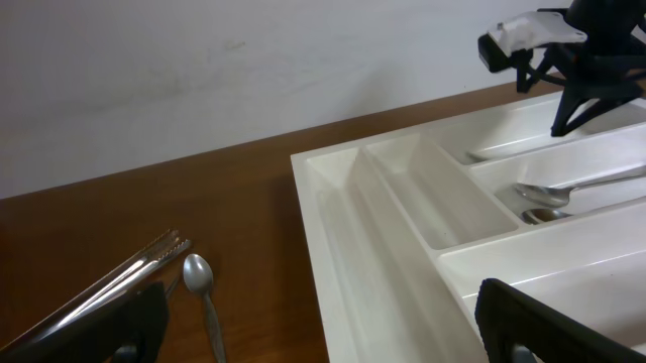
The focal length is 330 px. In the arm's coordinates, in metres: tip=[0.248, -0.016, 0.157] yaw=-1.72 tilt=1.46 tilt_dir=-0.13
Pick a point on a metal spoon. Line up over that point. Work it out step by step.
Metal spoon: pixel (550, 197)
Going straight down, the gripper lands: below the picture
Error right in the picture ≈ 0.216 m
Error up in the picture ≈ 0.223 m
Picture right, in the arm's axes = (cos(yaw), sin(yaw)) = (cos(-1.72), sin(-1.72)) = (-0.149, -0.989)
Picture up, in the arm's axes = (-sin(yaw), cos(yaw)) = (0.989, -0.149)
Move = error right × picture right + error up × picture up = 0.216 × (-0.149, -0.989) + 0.223 × (0.989, -0.149) = (0.188, -0.247) m
Target = tip + move = (0.248, -0.016) + (0.188, -0.247) = (0.436, -0.263) m
Length of the move = √(0.188² + (-0.247)²) = 0.310 m
Lined up before moving (within 0.02 m)? 0.310 ≥ 0.02, so no
